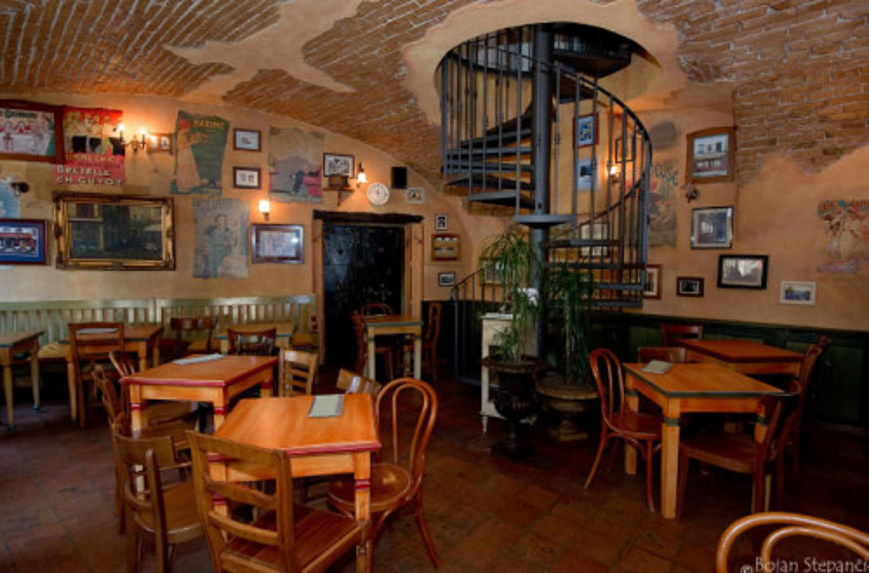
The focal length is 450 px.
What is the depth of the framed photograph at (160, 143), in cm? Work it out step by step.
Edge pixels: (145, 142), (172, 142)
True span ≈ 34.5 cm
Span in pixels = 172 − 145 = 27 px
Distance = focal length × true span / span in pixels = 450 × 34.5 / 27 = 575.0 cm
